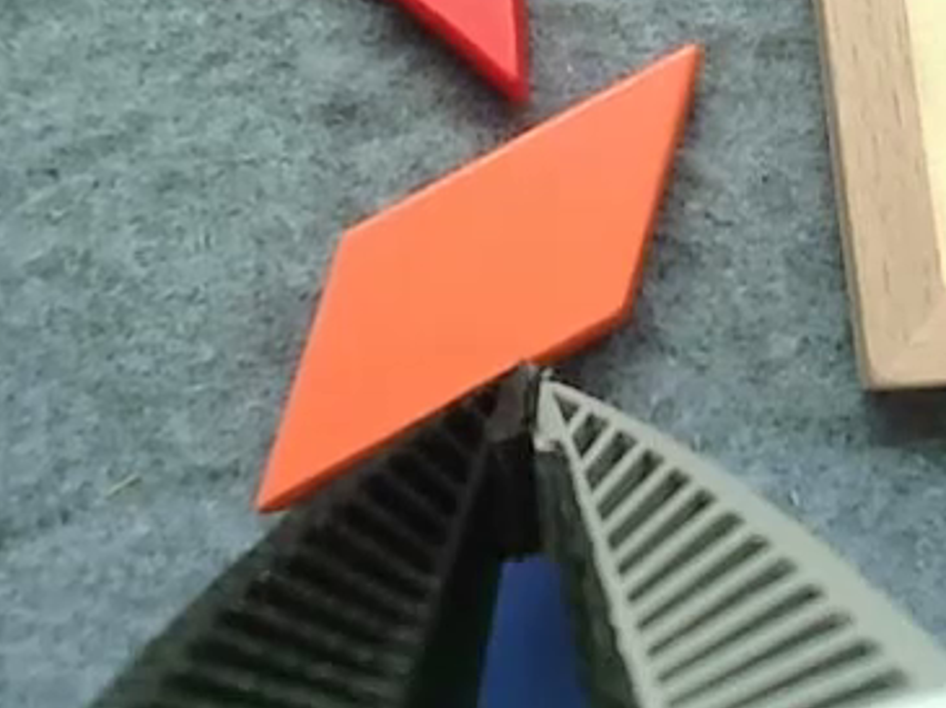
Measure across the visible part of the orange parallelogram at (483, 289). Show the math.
Physical size ≈ 2.5 cm
Edges: (428, 186), (524, 364)
Size in the image = √((524 − 428)² + (364 − 186)²) = 202 px
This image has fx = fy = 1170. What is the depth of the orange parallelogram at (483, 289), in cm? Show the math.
Depth = focal length × physical size / size in the image = 1170 × 2.5 / 202 = 14.5 cm
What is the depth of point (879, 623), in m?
0.09
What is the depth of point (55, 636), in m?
0.14
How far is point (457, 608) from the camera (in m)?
0.10
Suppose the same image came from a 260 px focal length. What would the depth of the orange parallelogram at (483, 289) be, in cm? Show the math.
Depth = focal length × physical size / size in the image = 260 × 2.5 / 202 = 3.2 cm
